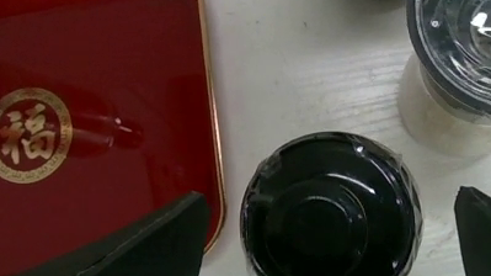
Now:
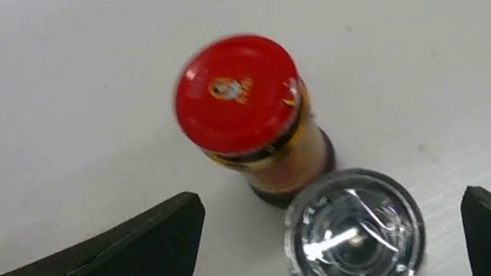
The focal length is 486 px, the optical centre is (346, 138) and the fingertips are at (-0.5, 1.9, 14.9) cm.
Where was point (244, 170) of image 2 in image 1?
out of view
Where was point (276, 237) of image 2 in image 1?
[338, 27]
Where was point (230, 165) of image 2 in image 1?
out of view
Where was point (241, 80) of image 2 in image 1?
out of view
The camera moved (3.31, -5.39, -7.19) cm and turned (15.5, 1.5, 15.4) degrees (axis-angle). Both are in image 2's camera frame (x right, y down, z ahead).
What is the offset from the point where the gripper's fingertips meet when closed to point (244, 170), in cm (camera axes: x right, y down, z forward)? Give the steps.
Same point in image 1: out of view, so can't triangulate
Depth ≈ 26.2 cm
Right of the camera = (x - centre x) * depth / focal length = (244 - 346) * 26.2 / 486 = -5.5 cm
Down from the camera = (y - centre y) * depth / focal length = (170 - 138) * 26.2 / 486 = 1.7 cm
From the fingertips = (right, down, depth) - fingertips = (-5.5, 1.7, 26.2) - (-0.5, 1.9, 14.9) = (-5.0, -0.2, 11.3) cm
Would closing now pinch that exact spot? no
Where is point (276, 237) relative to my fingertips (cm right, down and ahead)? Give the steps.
Same point in image 1: (338, 27)
Lens distortion: small
Corrected for the turn = (338, 27) rotated by (-15.5, -1.5, -15.4) degrees = (315, 166)
Shift in y = 166 - 237 = -71 px
Pixels from centre = 166 - 138 = 28 px
Depth = (focal length * move down - pixels from centre * move ahead) / shift = (486 * (-5.39) - 28 * (-7.19)) / (-71) = (-2619.54 - (-201.32)) / (-71) = -2418.22 / (-71) = 34.1 cm
Right of the camera = (x - centre x) * depth / focal length = (276 - 346) * 34.1 / 486 = -4.9 cm
Down from the camera = (y - centre y) * depth / focal length = (237 - 138) * 34.1 / 486 = 6.9 cm
From the fingertips = (right, down, depth) - fingertips = (-4.9, 6.9, 34.1) - (-0.5, 1.9, 14.9) = (-4.4, 5.0, 19.2) cm
Would closing now pinch that exact spot? no
